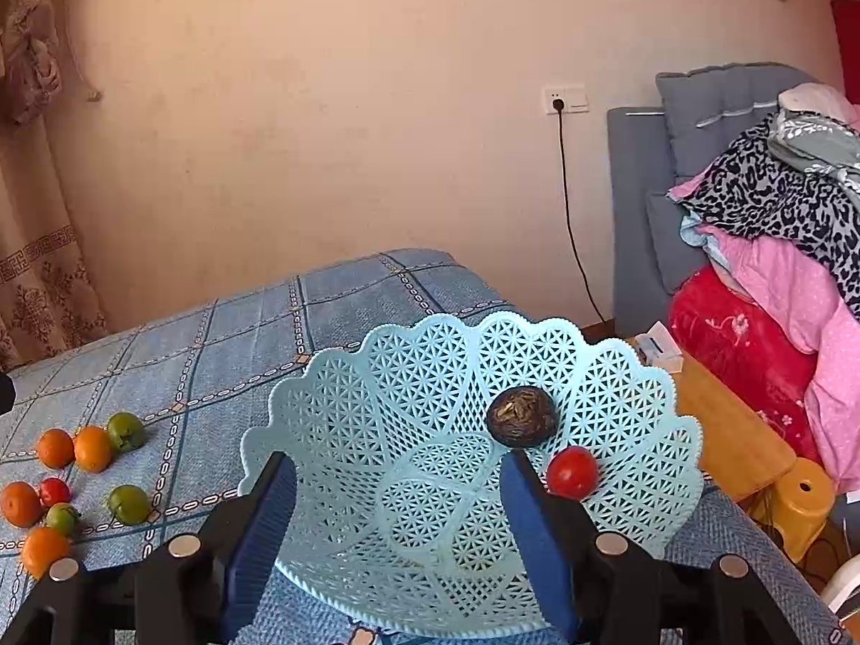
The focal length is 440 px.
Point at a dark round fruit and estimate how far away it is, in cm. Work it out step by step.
Pixel: (522, 415)
Opposite edges: (485, 417), (557, 417)
Size in pixels = 557 - 485 = 72 px
Real size ≈ 4.1 cm
Depth = focal length × real size / size in pixels = 440 × 4.1 / 72 = 25.1 cm
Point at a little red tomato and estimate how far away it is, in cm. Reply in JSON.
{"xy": [574, 473], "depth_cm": 19.4}
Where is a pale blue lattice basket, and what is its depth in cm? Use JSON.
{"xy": [400, 537], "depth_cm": 20.2}
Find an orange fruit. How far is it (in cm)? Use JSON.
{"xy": [91, 443], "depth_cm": 29.0}
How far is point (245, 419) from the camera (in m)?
0.323
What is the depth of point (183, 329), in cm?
52.5
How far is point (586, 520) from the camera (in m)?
0.083
